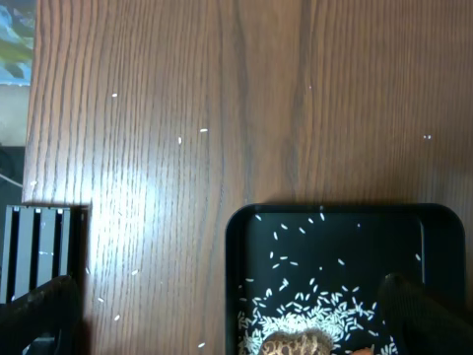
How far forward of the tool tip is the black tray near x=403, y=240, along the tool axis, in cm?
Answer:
16.1 cm
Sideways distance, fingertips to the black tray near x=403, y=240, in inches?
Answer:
6.1 in right
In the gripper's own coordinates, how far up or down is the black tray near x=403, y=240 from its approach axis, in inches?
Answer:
4.1 in down
